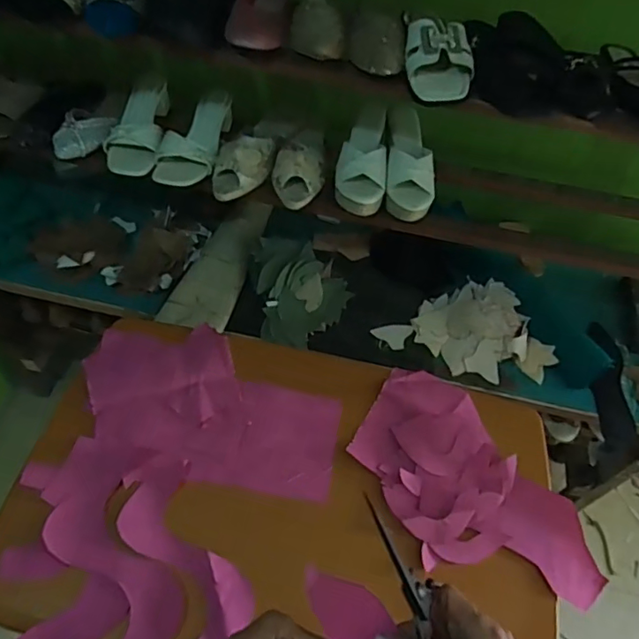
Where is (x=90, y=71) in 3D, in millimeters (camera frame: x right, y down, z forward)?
(-439, -476, 1040)

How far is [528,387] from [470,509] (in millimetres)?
356

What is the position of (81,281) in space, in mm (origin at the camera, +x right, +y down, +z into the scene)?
(-476, -77, 1085)

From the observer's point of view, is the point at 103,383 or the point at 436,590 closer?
the point at 436,590

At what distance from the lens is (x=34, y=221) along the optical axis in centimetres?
116.8

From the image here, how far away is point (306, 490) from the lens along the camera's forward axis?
770mm

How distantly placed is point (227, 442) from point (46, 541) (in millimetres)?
259

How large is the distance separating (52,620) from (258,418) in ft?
1.162

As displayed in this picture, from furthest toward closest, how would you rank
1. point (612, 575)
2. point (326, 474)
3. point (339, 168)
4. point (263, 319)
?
point (612, 575), point (263, 319), point (339, 168), point (326, 474)

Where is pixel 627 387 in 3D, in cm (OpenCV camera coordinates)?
(59.4, 13.0, 104.4)

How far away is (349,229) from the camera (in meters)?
1.229

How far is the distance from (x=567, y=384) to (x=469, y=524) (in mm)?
419

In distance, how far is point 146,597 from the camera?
673 millimetres

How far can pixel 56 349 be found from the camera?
1390mm

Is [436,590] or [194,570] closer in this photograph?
[436,590]

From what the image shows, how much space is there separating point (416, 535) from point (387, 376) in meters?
0.257

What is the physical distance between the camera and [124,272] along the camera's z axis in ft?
3.597

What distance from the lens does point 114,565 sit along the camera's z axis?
0.693m

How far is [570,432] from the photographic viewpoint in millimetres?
1189

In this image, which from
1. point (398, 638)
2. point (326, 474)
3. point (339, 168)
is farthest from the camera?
point (339, 168)

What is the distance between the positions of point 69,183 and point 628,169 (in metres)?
1.193

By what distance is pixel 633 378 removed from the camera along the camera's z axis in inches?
41.93

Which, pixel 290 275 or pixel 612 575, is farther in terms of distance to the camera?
pixel 612 575
